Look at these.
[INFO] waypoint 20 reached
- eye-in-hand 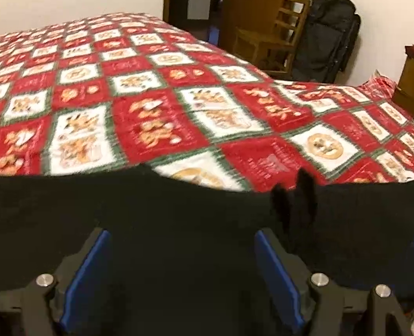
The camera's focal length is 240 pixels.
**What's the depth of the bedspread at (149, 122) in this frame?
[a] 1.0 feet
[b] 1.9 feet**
[a]

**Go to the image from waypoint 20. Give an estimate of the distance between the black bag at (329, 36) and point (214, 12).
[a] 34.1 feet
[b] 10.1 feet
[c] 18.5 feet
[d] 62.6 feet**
[b]

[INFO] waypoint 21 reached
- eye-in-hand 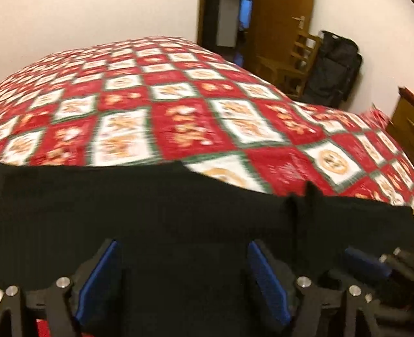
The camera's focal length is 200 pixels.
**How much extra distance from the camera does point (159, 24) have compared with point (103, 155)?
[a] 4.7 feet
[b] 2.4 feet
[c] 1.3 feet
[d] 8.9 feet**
[a]

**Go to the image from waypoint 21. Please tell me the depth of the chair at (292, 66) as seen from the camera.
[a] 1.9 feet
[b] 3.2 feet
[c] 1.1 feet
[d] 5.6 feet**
[d]

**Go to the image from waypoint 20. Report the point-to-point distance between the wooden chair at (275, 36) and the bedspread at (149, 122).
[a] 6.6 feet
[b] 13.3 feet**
[a]

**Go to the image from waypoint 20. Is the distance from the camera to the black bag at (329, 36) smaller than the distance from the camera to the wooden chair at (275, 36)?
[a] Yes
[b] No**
[a]

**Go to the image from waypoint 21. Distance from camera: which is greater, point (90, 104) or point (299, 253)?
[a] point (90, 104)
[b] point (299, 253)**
[a]

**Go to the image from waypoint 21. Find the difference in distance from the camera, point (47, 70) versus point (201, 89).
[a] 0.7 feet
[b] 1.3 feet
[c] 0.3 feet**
[a]

